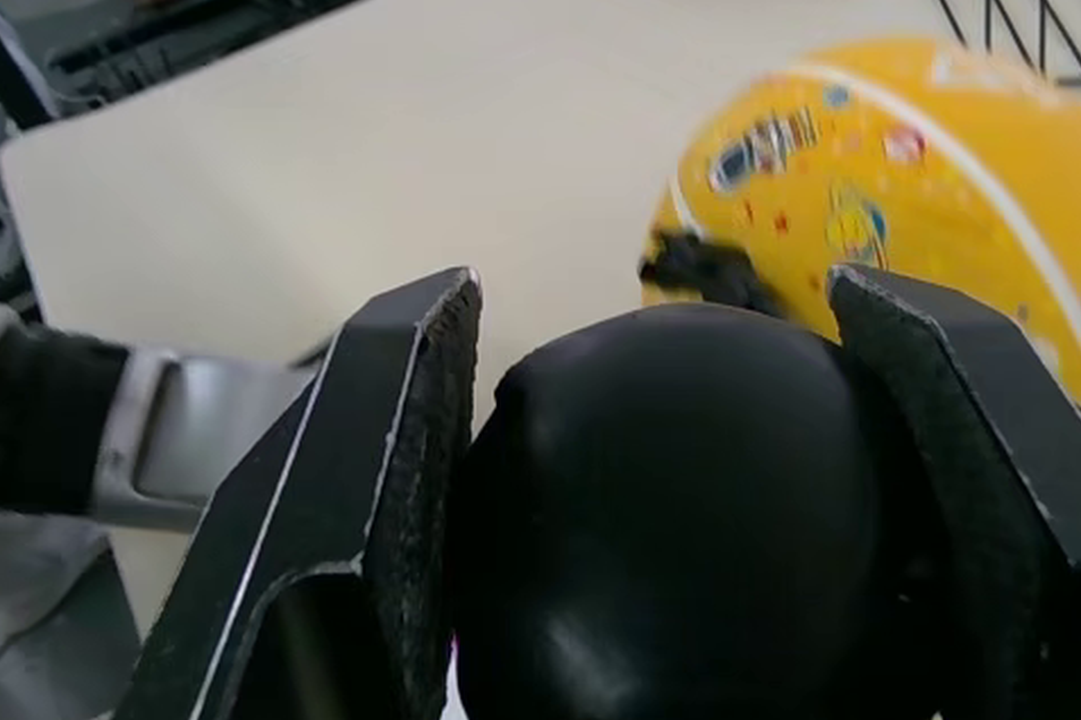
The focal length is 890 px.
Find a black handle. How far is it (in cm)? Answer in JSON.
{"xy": [676, 576], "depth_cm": 6.7}
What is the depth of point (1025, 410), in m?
0.065
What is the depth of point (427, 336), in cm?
7.8
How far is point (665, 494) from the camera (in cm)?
7.1
